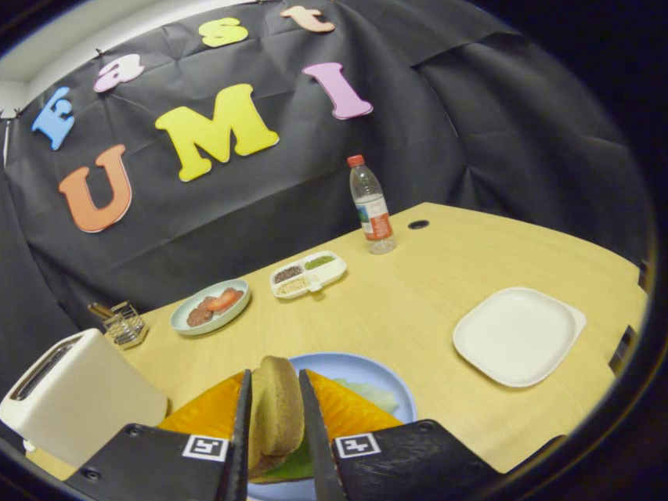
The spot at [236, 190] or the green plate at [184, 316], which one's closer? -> The green plate at [184, 316]
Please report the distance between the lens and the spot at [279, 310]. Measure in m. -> 0.443 m
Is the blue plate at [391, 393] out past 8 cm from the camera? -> Yes
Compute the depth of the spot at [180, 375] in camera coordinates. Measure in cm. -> 30.0 cm
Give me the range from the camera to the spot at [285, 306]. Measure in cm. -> 45.2 cm
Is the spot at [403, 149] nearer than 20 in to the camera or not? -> No
